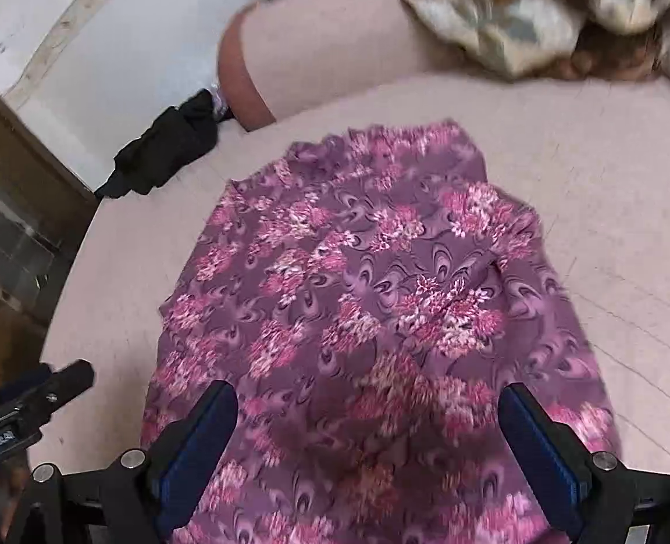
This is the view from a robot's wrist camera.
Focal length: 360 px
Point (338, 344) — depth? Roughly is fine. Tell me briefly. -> Somewhere near 30 cm.
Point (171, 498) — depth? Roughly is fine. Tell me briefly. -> Somewhere near 7 cm.
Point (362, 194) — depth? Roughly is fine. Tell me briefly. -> Somewhere near 38 cm.
